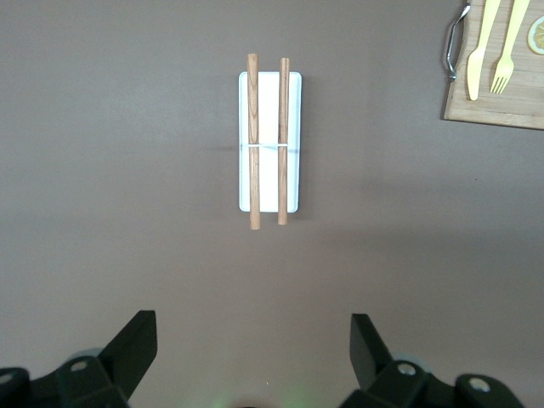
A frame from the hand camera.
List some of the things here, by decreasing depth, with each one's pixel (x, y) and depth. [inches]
white rectangular tray: [268, 82]; 21.7 in
wooden tray: [521, 104]; 21.2 in
yellow knife: [476, 58]; 20.6 in
yellow fork: [505, 67]; 20.6 in
wooden stick: [285, 62]; 17.9 in
wooden stick: [252, 59]; 17.1 in

